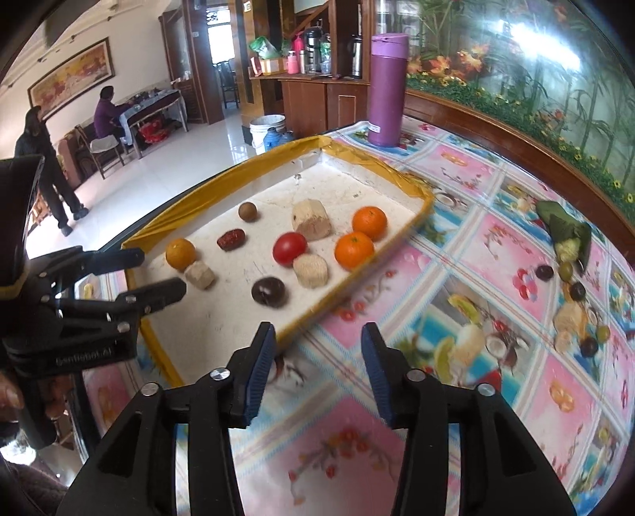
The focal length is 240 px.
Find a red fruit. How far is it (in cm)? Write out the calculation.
Location: (289, 244)
Edges: (275, 260), (302, 235)
Size in pixels = √((302 − 275)² + (260 − 235)²) = 37 px
Physical size ≈ 3.3 cm
Distance from the camera = focal length × physical size / size in pixels = 240 × 3.3 / 37 = 21.4 cm
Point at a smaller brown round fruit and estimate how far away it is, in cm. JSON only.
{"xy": [248, 212], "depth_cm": 25.5}
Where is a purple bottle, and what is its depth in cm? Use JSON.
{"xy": [380, 126], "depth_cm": 37.0}
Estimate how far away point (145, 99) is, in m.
2.419
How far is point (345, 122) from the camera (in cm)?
129.8
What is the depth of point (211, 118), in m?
2.942
